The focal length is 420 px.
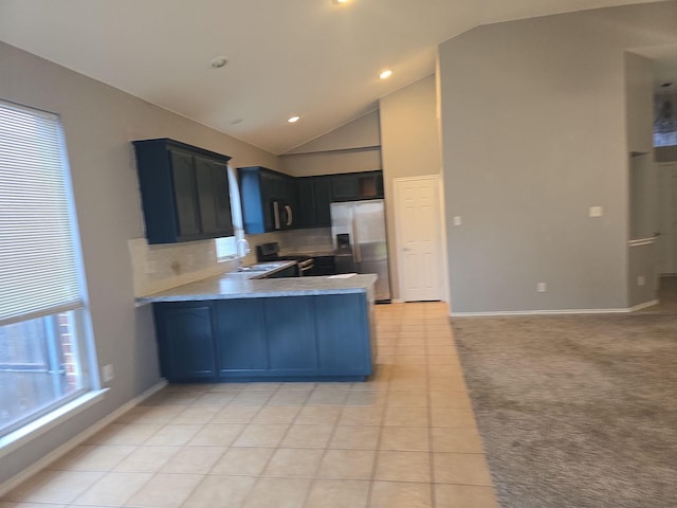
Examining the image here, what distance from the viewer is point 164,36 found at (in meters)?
2.93

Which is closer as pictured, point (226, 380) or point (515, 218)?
point (226, 380)

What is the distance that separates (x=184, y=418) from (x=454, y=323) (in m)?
3.42

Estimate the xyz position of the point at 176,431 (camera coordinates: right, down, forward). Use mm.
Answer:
(-1144, 1248, 2932)

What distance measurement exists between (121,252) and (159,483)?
180cm

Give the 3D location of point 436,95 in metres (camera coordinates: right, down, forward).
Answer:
(1.48, -2.39, 6.28)

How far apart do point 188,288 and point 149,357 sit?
2.25 ft

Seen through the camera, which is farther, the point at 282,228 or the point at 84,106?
the point at 282,228

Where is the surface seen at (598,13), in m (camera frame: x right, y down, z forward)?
(3.09, -2.86, 4.95)

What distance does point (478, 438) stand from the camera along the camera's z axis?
255 centimetres

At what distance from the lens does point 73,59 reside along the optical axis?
2.83 m

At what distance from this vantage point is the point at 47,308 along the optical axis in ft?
8.85

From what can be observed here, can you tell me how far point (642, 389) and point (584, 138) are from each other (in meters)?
3.25

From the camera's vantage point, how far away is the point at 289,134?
21.2 ft

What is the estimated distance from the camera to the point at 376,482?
7.23 feet

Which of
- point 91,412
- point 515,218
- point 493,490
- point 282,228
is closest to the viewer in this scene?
point 493,490

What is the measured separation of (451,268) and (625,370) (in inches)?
94.6

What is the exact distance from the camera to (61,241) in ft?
9.43

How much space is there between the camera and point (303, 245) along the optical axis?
7.48 meters

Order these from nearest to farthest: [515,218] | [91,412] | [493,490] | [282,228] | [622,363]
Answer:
[493,490], [91,412], [622,363], [515,218], [282,228]

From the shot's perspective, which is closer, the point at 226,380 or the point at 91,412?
the point at 91,412

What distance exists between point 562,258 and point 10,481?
564cm

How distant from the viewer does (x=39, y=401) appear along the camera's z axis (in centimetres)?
271
